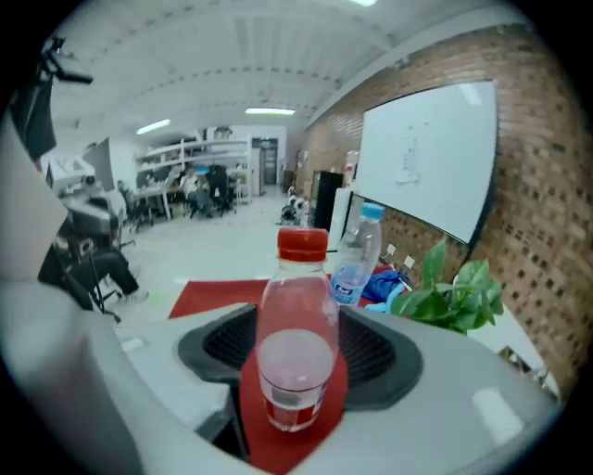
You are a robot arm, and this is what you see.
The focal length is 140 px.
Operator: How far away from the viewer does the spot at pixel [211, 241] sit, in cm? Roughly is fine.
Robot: 212cm
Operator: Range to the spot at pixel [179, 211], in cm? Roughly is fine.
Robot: 335cm
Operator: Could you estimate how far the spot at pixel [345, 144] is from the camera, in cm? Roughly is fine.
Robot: 204cm
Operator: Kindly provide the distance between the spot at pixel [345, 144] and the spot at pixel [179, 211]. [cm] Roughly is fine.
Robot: 452cm
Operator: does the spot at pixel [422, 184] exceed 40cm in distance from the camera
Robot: yes
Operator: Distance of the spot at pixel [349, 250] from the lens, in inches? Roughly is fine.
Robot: 8in
